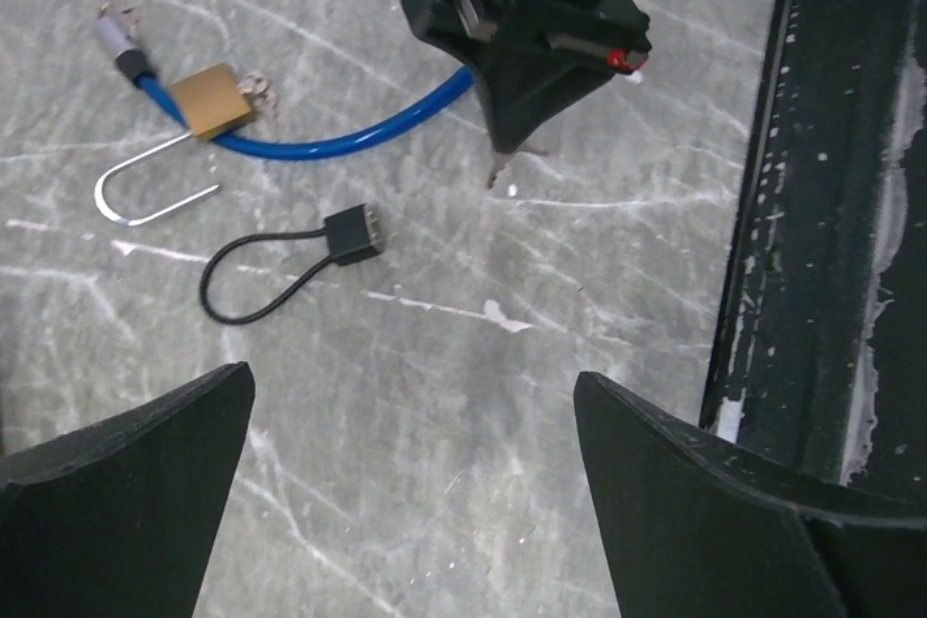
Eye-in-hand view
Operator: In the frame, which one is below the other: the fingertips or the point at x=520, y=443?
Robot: The point at x=520, y=443.
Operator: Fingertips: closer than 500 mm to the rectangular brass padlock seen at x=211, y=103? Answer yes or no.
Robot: Yes.
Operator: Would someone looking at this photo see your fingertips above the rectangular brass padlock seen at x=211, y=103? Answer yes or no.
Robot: No.
